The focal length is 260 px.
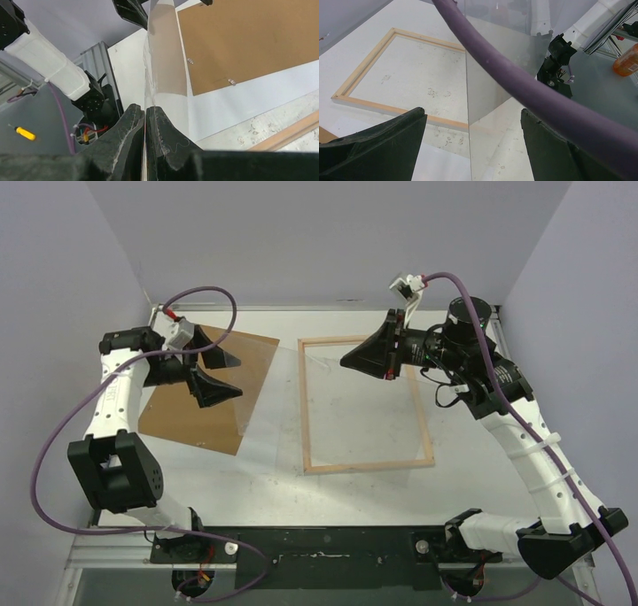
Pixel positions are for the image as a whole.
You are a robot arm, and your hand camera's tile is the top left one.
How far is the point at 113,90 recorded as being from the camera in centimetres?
73.9

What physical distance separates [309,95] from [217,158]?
0.568m

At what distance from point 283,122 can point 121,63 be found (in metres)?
0.469

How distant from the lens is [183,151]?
0.274 ft

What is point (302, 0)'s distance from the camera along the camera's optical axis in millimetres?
631

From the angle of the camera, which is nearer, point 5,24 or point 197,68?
point 5,24

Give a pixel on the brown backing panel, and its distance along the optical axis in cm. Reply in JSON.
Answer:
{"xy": [281, 18], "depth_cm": 63.1}

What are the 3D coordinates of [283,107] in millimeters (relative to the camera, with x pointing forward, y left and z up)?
(533, -249, -33)

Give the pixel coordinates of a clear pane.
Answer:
(164,48)

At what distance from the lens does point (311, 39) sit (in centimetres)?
57.4

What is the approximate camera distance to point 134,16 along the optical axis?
0.378 metres

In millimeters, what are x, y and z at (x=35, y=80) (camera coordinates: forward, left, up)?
(884, 430, 36)

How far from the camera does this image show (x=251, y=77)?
0.590 meters

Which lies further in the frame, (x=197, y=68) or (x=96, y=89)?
(x=197, y=68)

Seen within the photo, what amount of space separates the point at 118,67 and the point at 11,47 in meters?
0.380

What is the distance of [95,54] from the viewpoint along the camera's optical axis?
33.47 inches

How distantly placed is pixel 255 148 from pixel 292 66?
0.198m

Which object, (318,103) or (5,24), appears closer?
(5,24)

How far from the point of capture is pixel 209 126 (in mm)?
577
